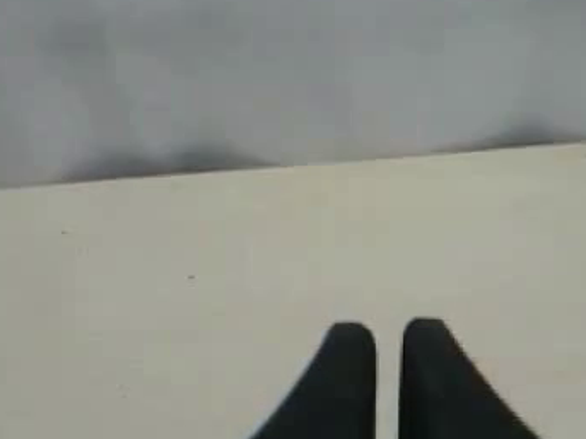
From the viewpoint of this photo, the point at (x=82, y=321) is 52.5 cm away.
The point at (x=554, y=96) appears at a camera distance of 54.7 cm.
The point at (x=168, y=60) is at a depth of 53.4 cm.
